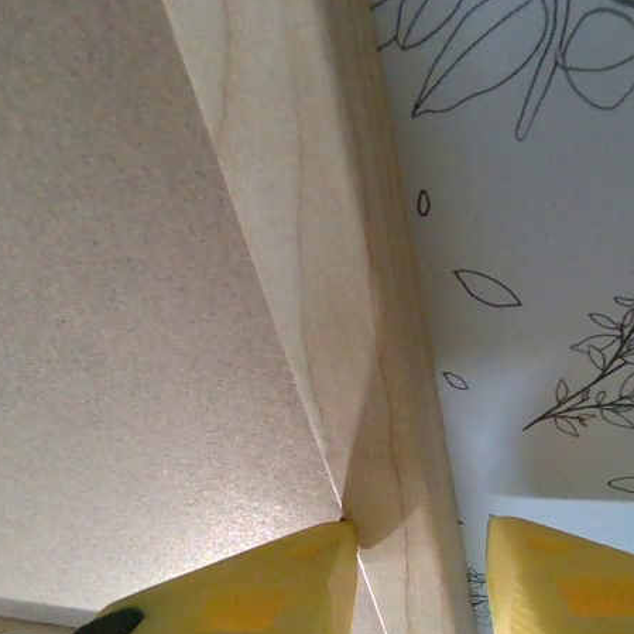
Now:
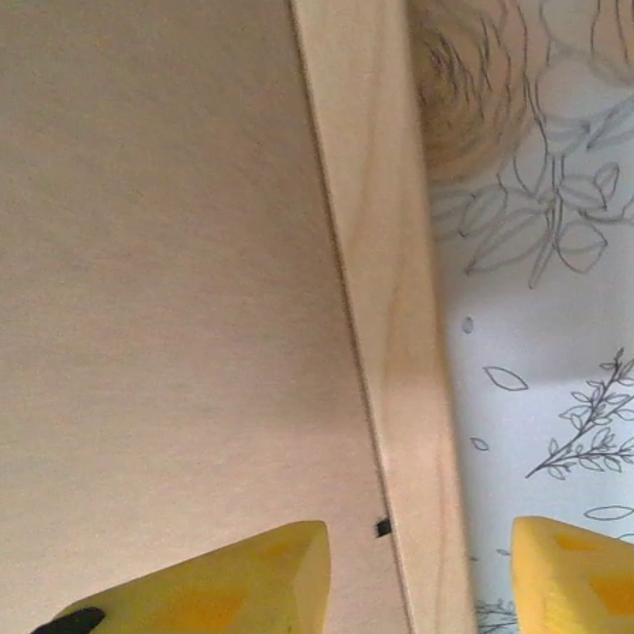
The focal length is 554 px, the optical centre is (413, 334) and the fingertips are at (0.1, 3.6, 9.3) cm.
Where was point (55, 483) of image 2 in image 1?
out of view
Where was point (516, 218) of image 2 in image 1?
[491, 9]
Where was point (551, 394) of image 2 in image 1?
[557, 315]
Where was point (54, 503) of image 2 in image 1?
out of view
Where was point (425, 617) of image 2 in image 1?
[393, 602]
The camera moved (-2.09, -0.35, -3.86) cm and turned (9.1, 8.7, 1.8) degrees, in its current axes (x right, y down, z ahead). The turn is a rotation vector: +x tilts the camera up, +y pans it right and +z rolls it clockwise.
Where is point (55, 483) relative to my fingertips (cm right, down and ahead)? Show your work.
Match in image 1: out of view, so can't triangulate
Estimated depth ≈ 12.5 cm
Right of the camera = (x - centre x) * depth / focal length = (55 - 413) * 12.5 / 554 = -8.1 cm
Down from the camera = (y - centre y) * depth / focal length = (483 - 334) * 12.5 / 554 = 3.4 cm
Offset = (right, down, depth) - fingertips = (-8.1, 3.4, 12.5) - (0.1, 3.6, 9.3) = (-8.2, -0.2, 3.2) cm
Between the fingers? no
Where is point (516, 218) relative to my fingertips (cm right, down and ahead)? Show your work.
Match in image 1: (491, 9)
Lens distortion: small
Corrected for the turn = (491, 9) rotated by (-9.1, -8.7, -1.8) degrees = (396, 119)
Disparity in x = 396 - 516 = -120 px
Pixels from centre = 396 - 413 = -17 px
Depth = (focal length * move right - pixels from centre * move ahead) / disparity = (554 * (-2.09) - (-17) * (-3.86)) / (-120) = (-1157.86 - 65.62) / (-120) = -1223.48 / (-120) = 10.2 cm
Right of the camera = (x - centre x) * depth / focal length = (516 - 413) * 10.2 / 554 = 1.9 cm
Down from the camera = (y - centre y) * depth / focal length = (218 - 334) * 10.2 / 554 = -2.1 cm
Offset = (right, down, depth) - fingertips = (1.9, -2.1, 10.2) - (0.1, 3.6, 9.3) = (1.8, -5.7, 0.9) cm
Between the fingers? no
